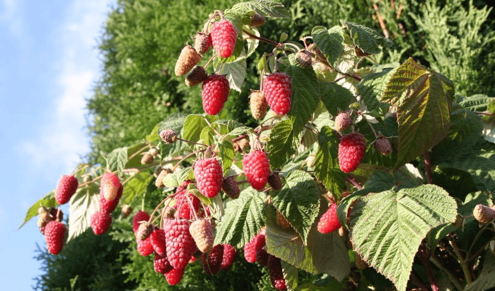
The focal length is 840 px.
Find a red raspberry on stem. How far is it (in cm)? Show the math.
Location: (278, 92)
Opposite edges: (275, 72), (282, 114)
Span in the image = sqrt((282 - 275)^2 + (114 - 72)^2) = 43 px
True span ≈ 3.1 cm
Depth = focal length * true span / span in the image = 840 * 3.1 / 43 = 60.6 cm
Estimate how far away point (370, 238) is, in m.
0.635
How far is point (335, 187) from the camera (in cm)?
67.0
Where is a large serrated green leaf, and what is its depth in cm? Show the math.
Location: (419, 109)
Opposite edges: (416, 157), (419, 65)
Span in the image = sqrt((419 - 416)^2 + (157 - 65)^2) = 92 px
True span ≈ 7.2 cm
Depth = focal length * true span / span in the image = 840 * 7.2 / 92 = 65.7 cm
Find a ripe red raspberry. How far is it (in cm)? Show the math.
Location: (179, 243)
Opposite edges: (176, 219), (181, 268)
Span in the image = sqrt((181 - 176)^2 + (268 - 219)^2) = 49 px
True span ≈ 3.8 cm
Depth = focal length * true span / span in the image = 840 * 3.8 / 49 = 65.1 cm
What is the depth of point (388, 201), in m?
0.646
